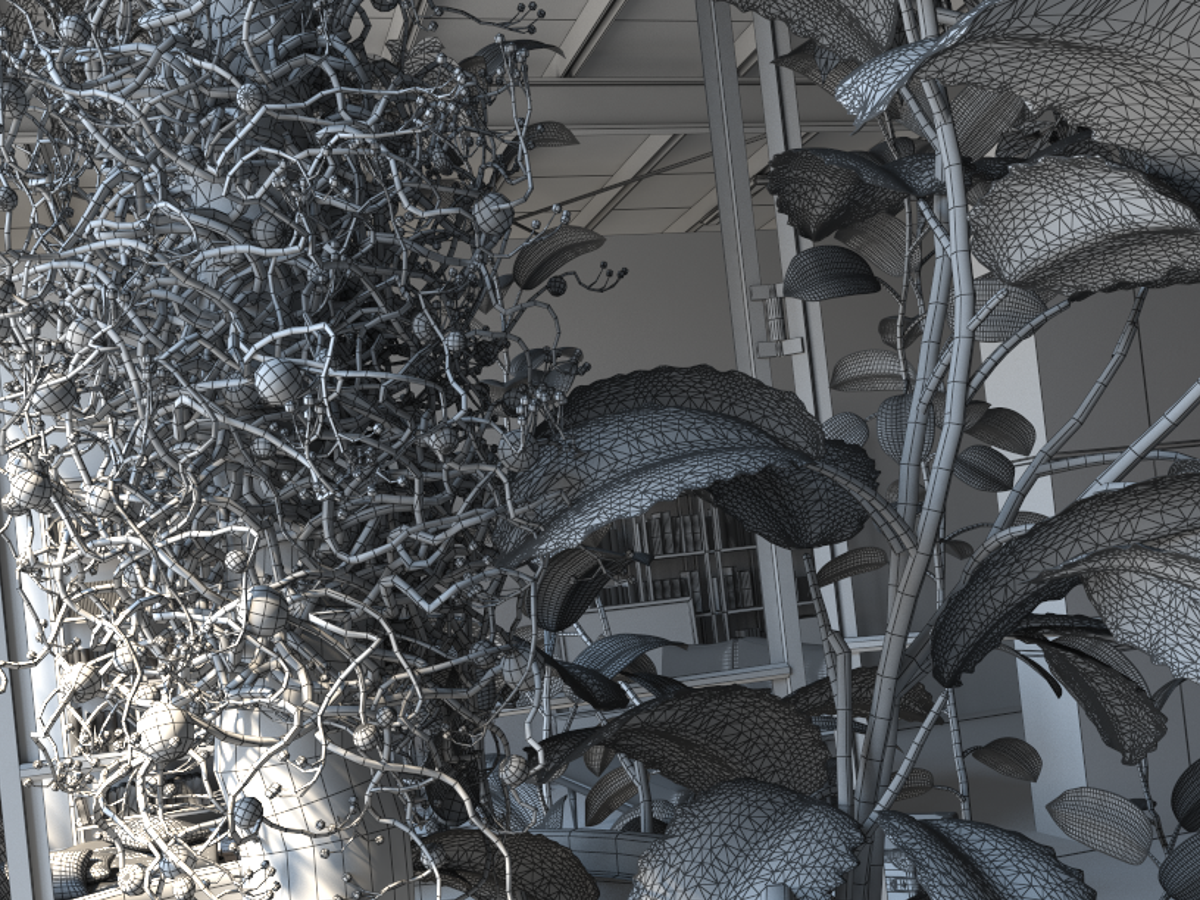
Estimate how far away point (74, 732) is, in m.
7.949
